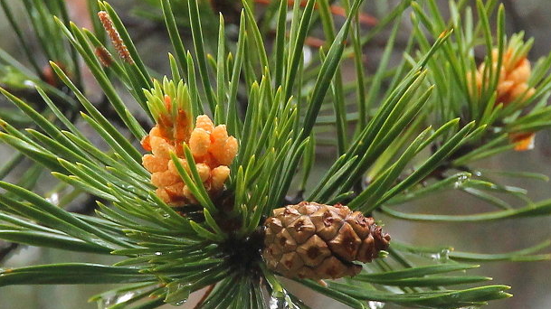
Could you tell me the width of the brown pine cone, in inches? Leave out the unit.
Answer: 0.7
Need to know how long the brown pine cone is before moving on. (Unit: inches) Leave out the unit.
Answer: 1.2
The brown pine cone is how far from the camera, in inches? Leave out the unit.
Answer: 11.0
